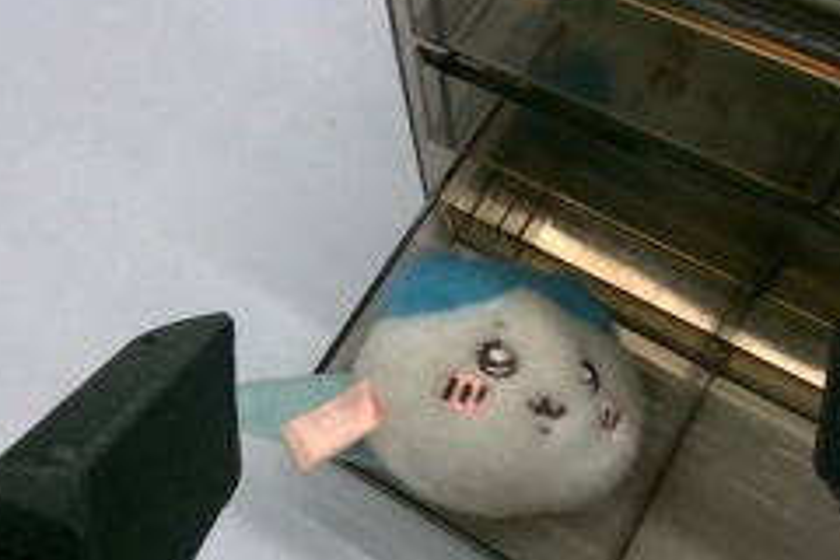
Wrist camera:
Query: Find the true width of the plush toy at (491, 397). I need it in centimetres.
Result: approximately 6.0 centimetres
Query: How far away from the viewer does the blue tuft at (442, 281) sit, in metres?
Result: approximately 0.155 metres
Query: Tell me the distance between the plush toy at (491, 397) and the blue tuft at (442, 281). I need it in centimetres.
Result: approximately 2.7 centimetres
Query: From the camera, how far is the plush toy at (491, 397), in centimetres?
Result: approximately 14.2 centimetres
